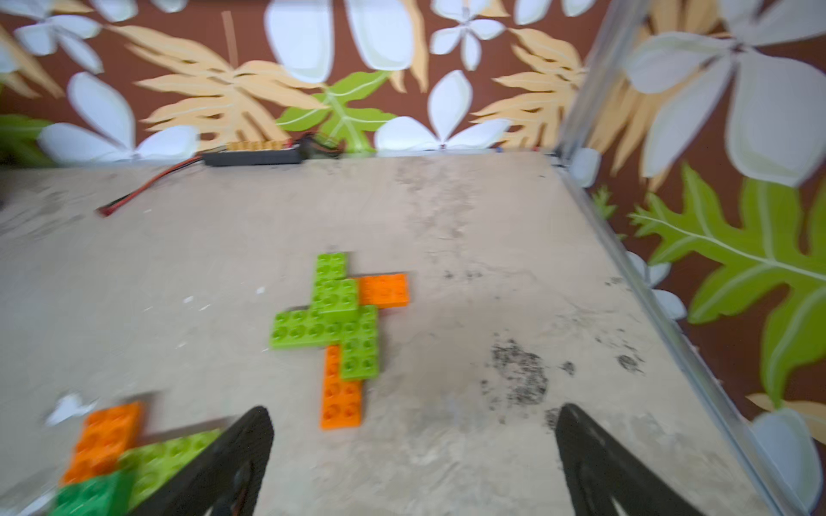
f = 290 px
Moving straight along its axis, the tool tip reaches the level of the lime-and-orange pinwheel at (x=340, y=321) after 15.2cm.
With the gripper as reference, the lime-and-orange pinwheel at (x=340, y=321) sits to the left.
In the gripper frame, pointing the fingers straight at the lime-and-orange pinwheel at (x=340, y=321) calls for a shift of 6.7cm to the left and 8.2cm down.
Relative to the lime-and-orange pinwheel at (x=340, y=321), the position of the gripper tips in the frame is lower.
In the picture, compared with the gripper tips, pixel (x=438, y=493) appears lower.
